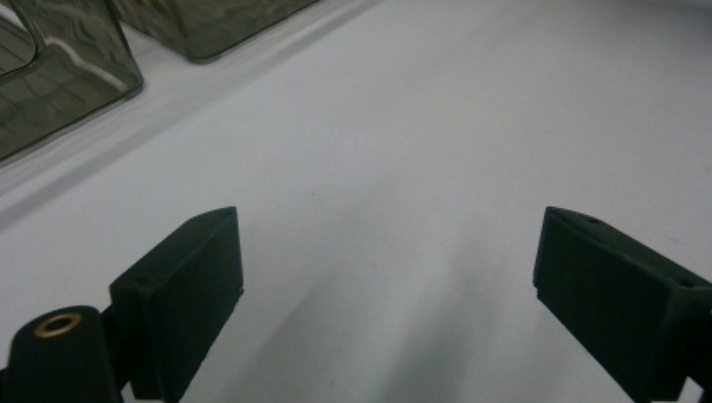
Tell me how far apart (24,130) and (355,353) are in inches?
6.40

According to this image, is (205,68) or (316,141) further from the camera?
(205,68)

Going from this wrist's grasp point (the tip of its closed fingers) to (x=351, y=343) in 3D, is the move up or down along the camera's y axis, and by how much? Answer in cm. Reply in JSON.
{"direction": "down", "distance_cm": 3.9}

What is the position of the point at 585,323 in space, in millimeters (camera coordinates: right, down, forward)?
(45, 24, 71)

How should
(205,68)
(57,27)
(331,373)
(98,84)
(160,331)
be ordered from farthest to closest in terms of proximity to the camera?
1. (205,68)
2. (98,84)
3. (57,27)
4. (331,373)
5. (160,331)

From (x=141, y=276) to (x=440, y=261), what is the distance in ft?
0.34

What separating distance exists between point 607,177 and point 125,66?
9.28 inches

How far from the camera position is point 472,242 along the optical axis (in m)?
0.15

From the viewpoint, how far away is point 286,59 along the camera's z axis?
0.691 feet

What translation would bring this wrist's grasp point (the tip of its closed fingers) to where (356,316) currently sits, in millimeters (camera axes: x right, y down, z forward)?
(-9, 32, 12)

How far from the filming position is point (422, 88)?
204 millimetres

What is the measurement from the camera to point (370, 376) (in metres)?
0.11

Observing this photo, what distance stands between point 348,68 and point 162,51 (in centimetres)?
10.7

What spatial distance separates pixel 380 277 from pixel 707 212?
0.507 feet

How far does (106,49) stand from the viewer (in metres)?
0.16

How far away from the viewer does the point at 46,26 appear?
0.456 feet

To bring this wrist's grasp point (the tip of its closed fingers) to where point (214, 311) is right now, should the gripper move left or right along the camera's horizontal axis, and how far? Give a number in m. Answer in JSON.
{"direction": "left", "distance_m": 0.041}

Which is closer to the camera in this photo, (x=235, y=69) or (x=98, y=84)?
(x=98, y=84)

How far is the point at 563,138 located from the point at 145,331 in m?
0.20

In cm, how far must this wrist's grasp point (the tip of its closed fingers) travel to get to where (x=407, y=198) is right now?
4.6

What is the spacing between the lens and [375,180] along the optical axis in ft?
0.53

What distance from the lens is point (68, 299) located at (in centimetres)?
12.1

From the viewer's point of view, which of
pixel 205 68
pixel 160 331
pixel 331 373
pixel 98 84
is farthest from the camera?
pixel 205 68

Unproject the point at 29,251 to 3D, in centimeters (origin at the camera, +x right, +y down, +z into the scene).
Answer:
(-11.8, 1.8, 13.1)

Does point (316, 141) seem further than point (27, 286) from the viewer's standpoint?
Yes

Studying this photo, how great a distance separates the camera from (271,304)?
0.13 meters

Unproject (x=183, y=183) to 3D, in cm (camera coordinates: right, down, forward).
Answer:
(-7.3, -0.8, 15.3)
